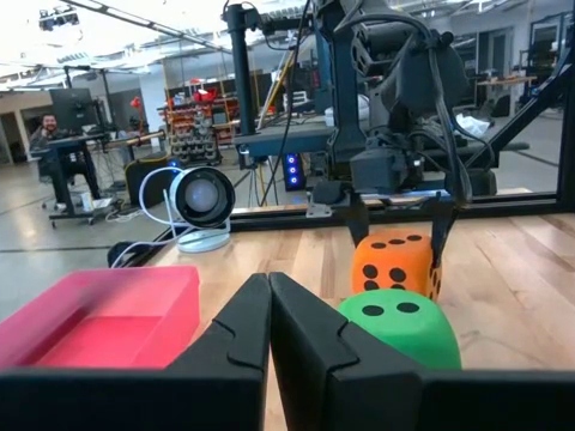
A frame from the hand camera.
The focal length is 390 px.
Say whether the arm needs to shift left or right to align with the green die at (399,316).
right

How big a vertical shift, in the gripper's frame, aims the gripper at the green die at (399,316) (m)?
0.115 down

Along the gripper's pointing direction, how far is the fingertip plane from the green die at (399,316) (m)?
0.155

